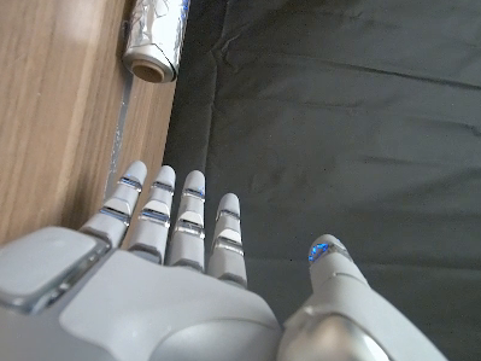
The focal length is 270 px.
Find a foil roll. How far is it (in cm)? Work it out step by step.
Position in the image: (163, 0)
Edges: (130, 24), (183, 33)
Size in the image = sqrt((183 - 130)^2 + (33 - 24)^2) = 54 px
Real size: about 4.5 cm
Depth = focal length * real size / size in the image = 270 * 4.5 / 54 = 22.5 cm
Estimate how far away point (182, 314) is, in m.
0.07
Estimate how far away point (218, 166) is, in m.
0.53
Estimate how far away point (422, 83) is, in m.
0.57
